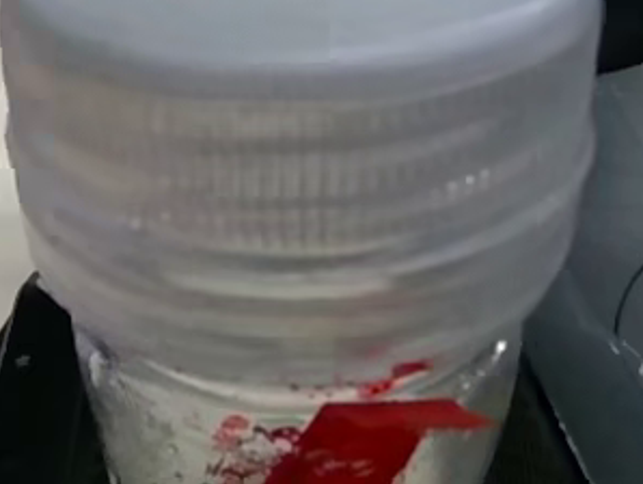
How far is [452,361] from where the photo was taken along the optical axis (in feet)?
0.198

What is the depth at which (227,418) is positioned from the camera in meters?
0.058

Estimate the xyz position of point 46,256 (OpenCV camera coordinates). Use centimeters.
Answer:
(-1.9, 0.1, 5.8)

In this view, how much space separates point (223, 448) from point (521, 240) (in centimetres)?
2.4

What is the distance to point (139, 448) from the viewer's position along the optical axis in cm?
6.2

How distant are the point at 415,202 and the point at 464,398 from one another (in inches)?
0.66

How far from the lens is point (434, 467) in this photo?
2.47 inches

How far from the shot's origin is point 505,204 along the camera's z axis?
0.056 m

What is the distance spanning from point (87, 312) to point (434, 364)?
2.4 centimetres

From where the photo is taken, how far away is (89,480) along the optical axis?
6.1 centimetres

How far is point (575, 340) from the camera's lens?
69 mm

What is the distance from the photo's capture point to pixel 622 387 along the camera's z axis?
6.7 centimetres

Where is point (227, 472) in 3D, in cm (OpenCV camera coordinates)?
(-0.7, 1.6, 6.0)

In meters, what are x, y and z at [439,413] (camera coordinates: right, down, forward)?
(0.008, 0.011, 0.060)

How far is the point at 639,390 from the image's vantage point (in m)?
0.067
